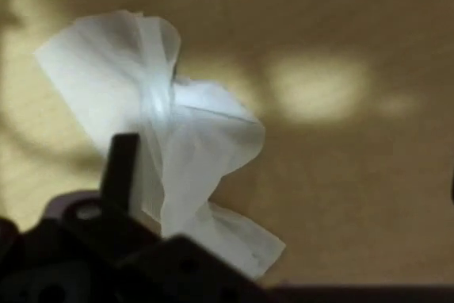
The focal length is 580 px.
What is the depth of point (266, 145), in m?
0.30
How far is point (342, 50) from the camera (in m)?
0.28
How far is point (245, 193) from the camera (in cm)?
30.2
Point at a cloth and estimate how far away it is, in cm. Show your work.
Pixel: (202, 146)
Edge pixels: (101, 14), (262, 275)
Size in the image = √((262 − 101)² + (275 − 14)²) = 307 px
Real size ≈ 16.1 cm
Distance from the camera = focal length × real size ÷ size in the image = 580 × 16.1 ÷ 307 = 30.4 cm
